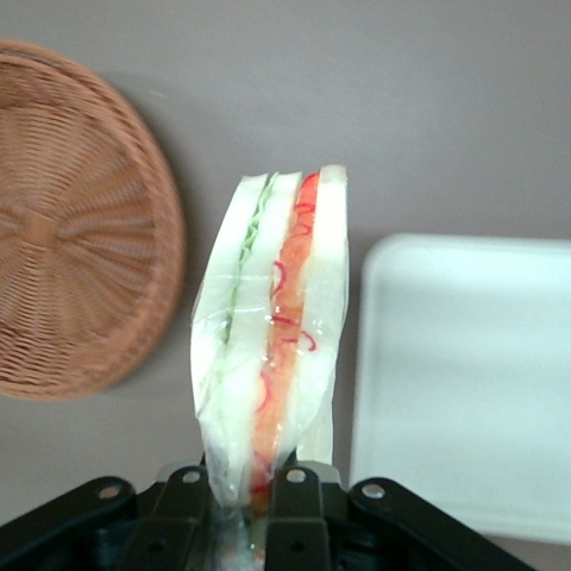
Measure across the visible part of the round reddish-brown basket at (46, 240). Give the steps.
True span ~ 28.2 cm
Edge pixels: (46, 50), (46, 399)
Apparent span = 399 - 50 = 349 px
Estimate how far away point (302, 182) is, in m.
0.190
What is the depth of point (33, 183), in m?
0.406
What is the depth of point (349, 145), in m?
0.377
